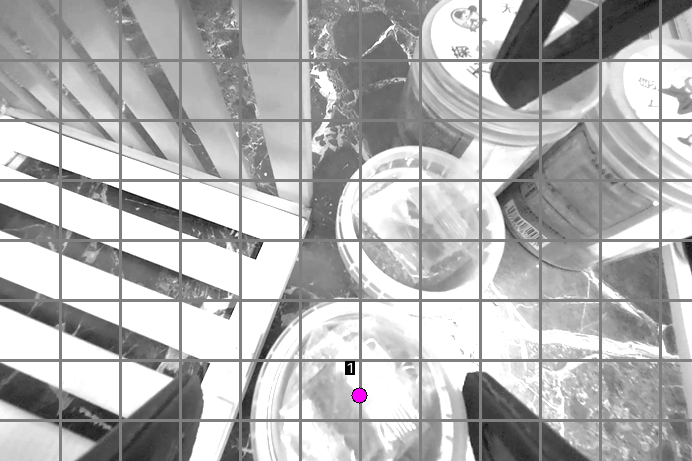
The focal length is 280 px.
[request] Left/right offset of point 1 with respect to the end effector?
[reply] 0.4 inches to the right.
